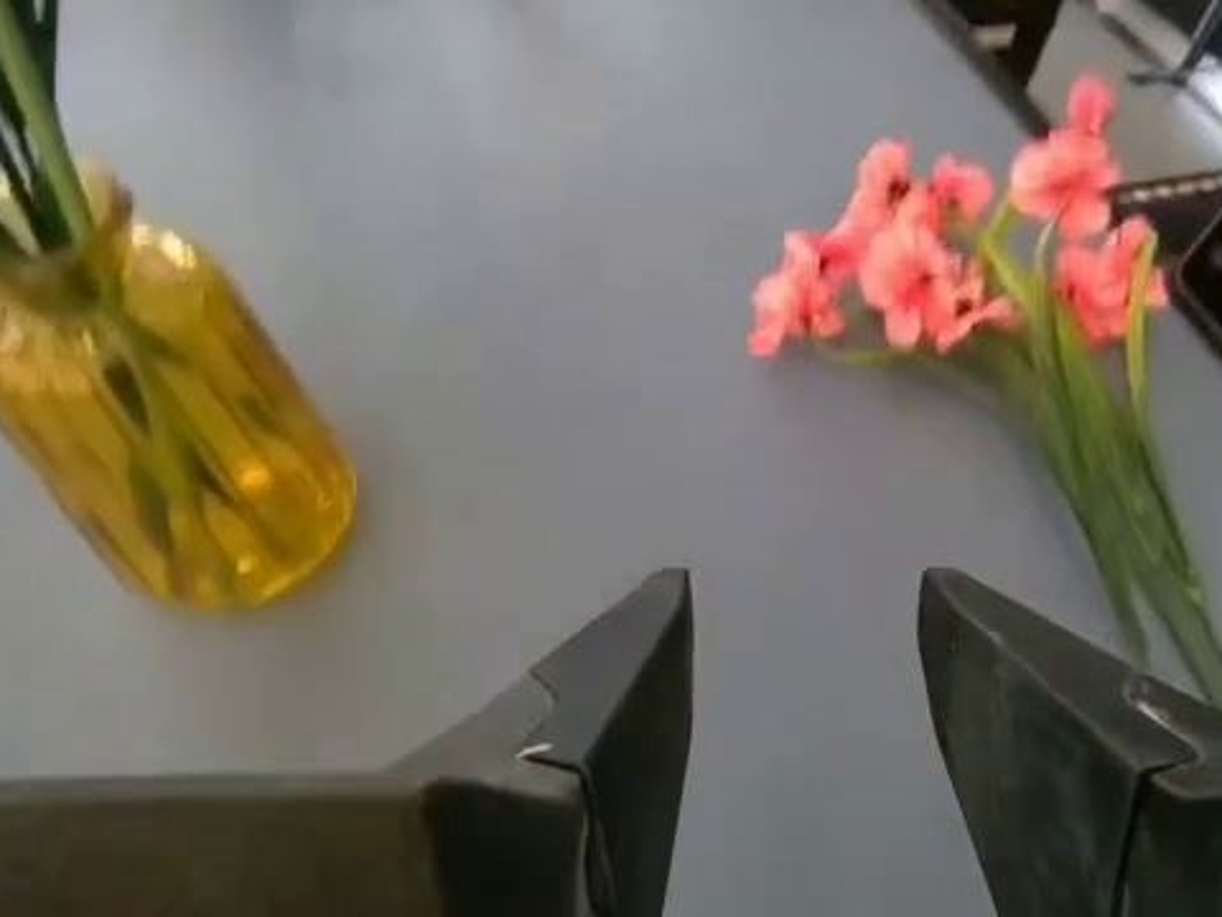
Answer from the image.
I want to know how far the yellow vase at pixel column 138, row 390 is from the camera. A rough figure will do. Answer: 17 cm
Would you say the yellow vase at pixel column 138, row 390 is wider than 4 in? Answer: no
